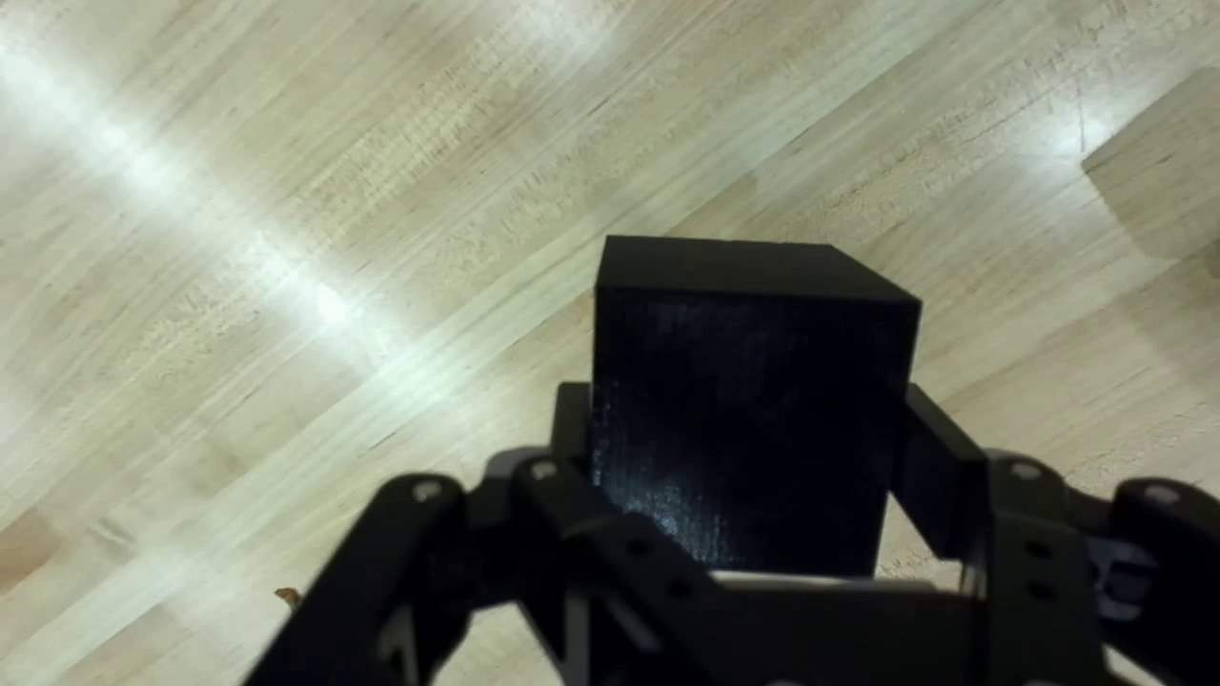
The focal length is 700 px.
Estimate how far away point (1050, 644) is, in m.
0.075
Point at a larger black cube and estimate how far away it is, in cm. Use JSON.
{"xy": [756, 332], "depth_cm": 14.1}
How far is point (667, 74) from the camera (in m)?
0.269
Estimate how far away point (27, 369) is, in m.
0.330
